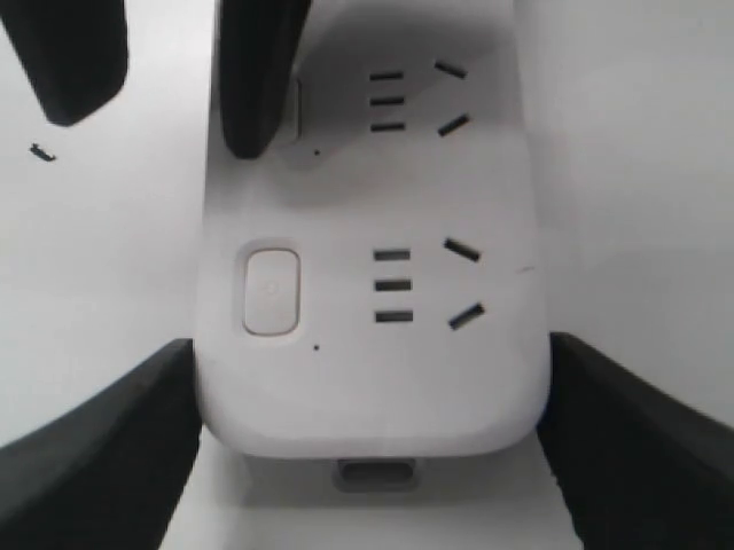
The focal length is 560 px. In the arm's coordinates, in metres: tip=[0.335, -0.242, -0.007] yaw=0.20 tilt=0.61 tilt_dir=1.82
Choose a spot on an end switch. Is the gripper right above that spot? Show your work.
End switch: at (271, 292)
Going straight down, the gripper lands at: (372, 399)
Gap right in the image ≈ -0.020 m
Gap up in the image ≈ 0.020 m
Image right, in the arm's axes = (cos(yaw), sin(yaw)) = (cos(0.20), sin(0.20)) = (0.980, 0.199)
Image up, in the arm's axes = (-sin(yaw), cos(yaw)) = (-0.199, 0.980)
Move = gap right × image right + gap up × image up = -0.020 × (0.980, 0.199) + 0.020 × (-0.199, 0.980) = (-0.024, 0.016) m
Target = tip + move = (0.335, -0.242) + (-0.024, 0.016) = (0.311, -0.226) m
Distance to move = √((-0.024)² + 0.016²) = 0.029 m
Lined up (within 0.02 m)? 0.029 ≥ 0.02, so no
